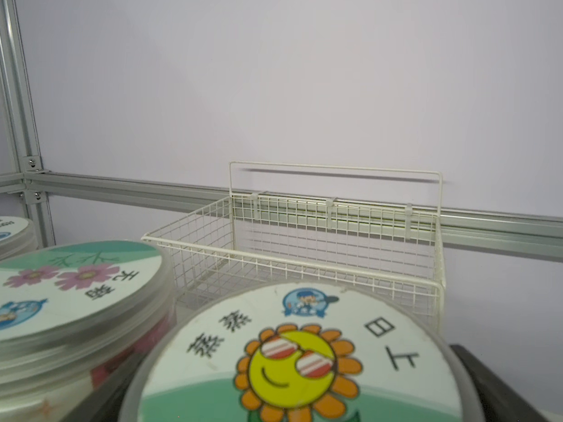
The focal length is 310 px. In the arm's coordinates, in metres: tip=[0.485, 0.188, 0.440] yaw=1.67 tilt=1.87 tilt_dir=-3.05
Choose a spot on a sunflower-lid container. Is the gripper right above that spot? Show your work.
Sunflower-lid container: pixel (299, 377)
Where the gripper would land: (298, 364)
Error right in the picture ~ 0.001 m
Error up in the picture ~ -0.024 m
Picture right, in the arm's axes = (cos(yaw), sin(yaw)) = (cos(1.67), sin(1.67)) = (-0.099, 0.995)
Picture up, in the arm's axes = (-sin(yaw), cos(yaw)) = (-0.995, -0.099)
Move = error right * picture right + error up * picture up = 0.001 * (-0.099, 0.995) + (-0.024) * (-0.995, -0.099) = (0.024, 0.003) m
New position = tip + move = (0.485, 0.188) + (0.024, 0.003) = (0.509, 0.191) m
Distance to move = sqrt(0.024**2 + 0.003**2) = 0.024 m
Lined up (within 0.02 m)? 0.024 >= 0.02, so no
